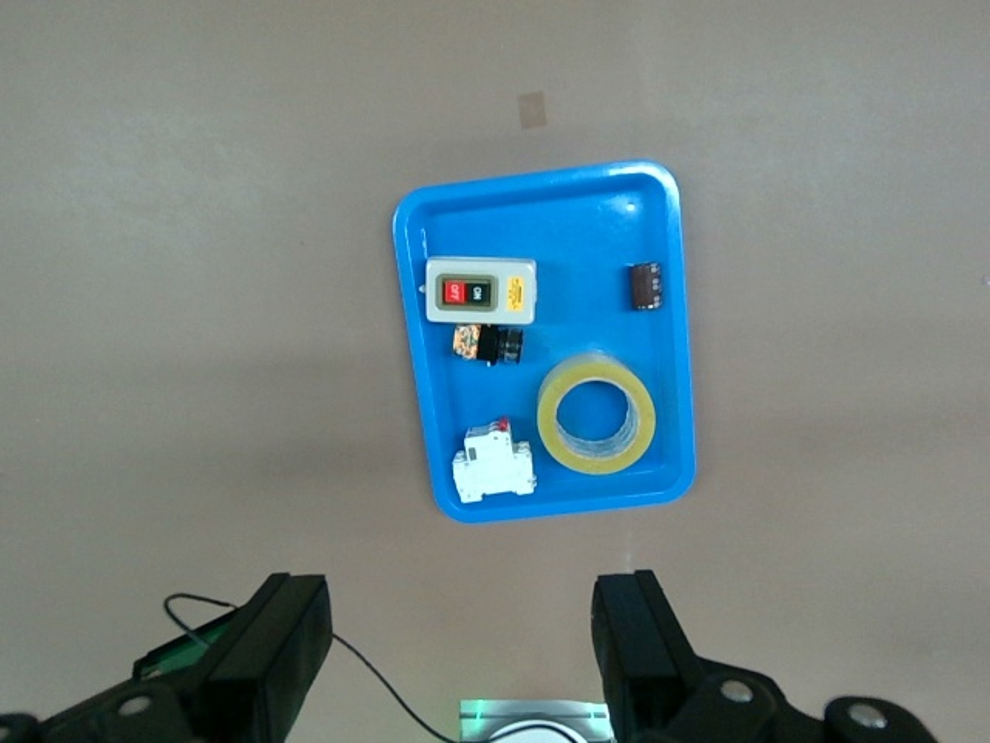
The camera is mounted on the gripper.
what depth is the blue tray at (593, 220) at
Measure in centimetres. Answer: around 57.1 centimetres
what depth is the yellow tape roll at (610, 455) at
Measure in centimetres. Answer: around 57.7 centimetres
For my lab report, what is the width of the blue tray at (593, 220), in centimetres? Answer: around 26.2 centimetres
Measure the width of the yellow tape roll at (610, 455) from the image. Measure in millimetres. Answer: around 110 millimetres
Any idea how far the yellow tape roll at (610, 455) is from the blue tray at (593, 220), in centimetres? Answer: around 22.5 centimetres
